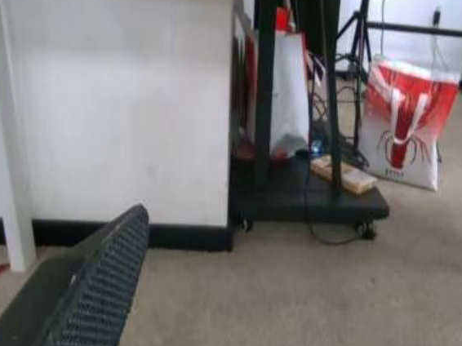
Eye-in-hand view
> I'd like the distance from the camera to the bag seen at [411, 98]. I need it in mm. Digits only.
1305
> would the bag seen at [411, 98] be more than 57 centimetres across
no
